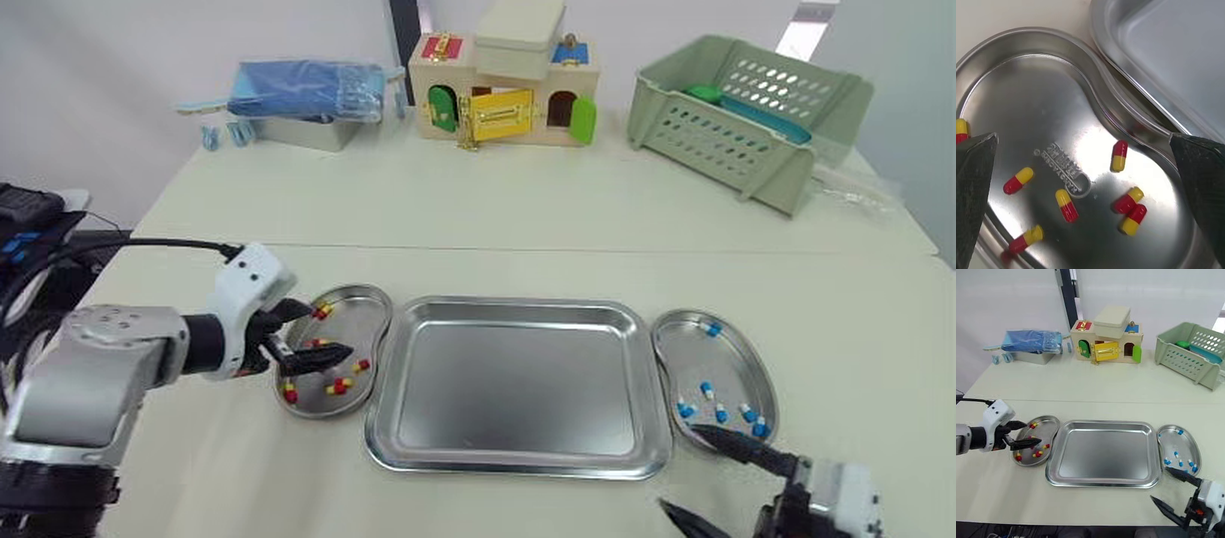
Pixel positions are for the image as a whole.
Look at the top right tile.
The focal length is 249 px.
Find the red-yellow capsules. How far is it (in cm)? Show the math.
Position in the image: (1066, 206)
Endpoints: (1058, 189), (1073, 221)
Apparent size = sqrt((1073 - 1058)**2 + (221 - 189)**2) = 35 px
Actual size ~ 2.0 cm
Depth = focal length * actual size / apparent size = 249 * 2.0 / 35 = 14.2 cm
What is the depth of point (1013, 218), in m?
0.15
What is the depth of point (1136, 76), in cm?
14.8
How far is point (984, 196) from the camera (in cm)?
8.5
